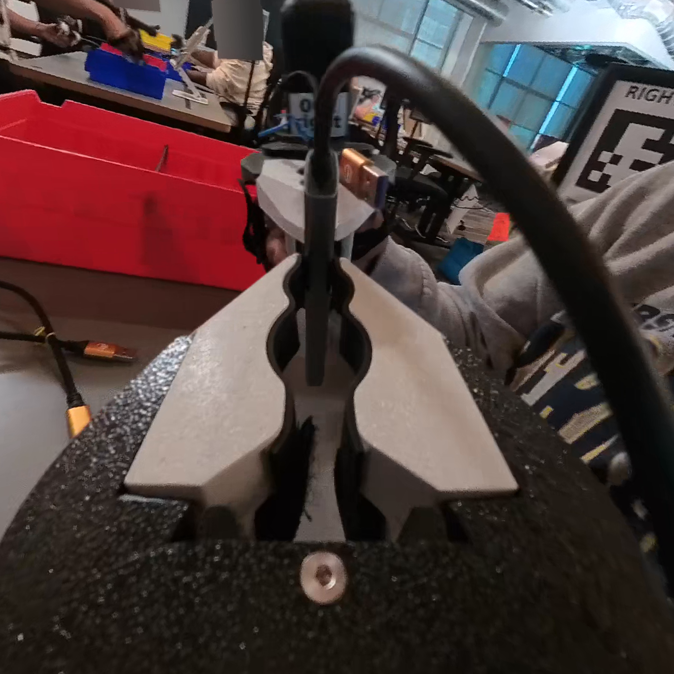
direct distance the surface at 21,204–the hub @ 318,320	29 cm
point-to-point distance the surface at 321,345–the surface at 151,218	25 cm
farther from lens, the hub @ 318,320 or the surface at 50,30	The surface at 50,30
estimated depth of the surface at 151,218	32 cm
